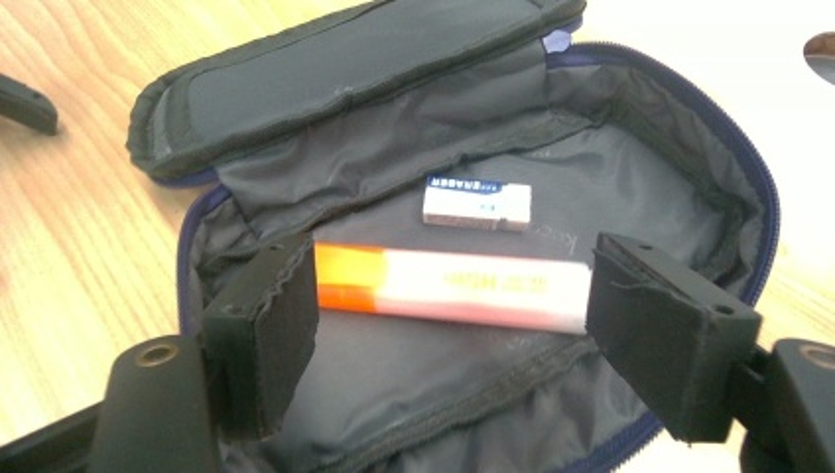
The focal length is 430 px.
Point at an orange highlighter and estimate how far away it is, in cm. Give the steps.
Pixel: (503, 290)
Opposite edges: (447, 321), (454, 252)
Apparent span = sqrt((454 - 447)**2 + (321 - 252)**2) = 69 px
True span ~ 2.5 cm
Distance = focal length * true span / apparent span = 430 * 2.5 / 69 = 15.6 cm
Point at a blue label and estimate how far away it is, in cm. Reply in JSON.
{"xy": [473, 186], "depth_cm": 17.8}
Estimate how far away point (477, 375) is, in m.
0.149
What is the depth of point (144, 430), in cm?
5.2
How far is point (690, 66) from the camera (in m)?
0.229
